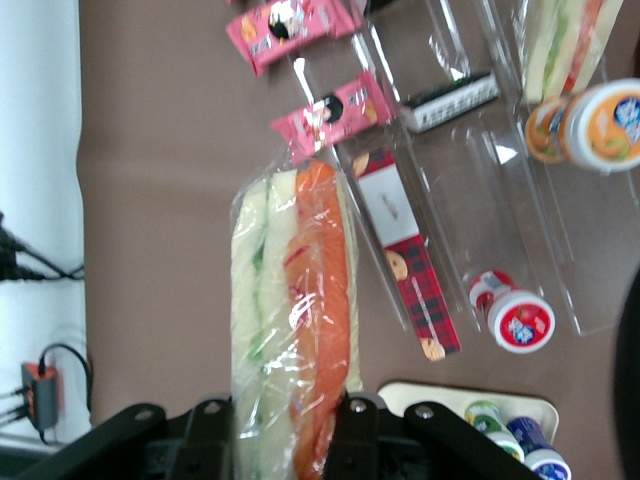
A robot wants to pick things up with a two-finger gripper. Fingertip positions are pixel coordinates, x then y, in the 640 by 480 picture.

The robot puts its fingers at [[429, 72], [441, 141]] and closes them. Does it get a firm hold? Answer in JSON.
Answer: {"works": true}

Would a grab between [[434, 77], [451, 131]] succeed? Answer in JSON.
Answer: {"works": true}

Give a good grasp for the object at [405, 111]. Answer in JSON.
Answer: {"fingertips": [[436, 74], [454, 131]]}

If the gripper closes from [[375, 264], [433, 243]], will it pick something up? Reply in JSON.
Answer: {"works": true}

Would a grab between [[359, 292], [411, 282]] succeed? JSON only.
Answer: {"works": false, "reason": "finger_hits_object"}

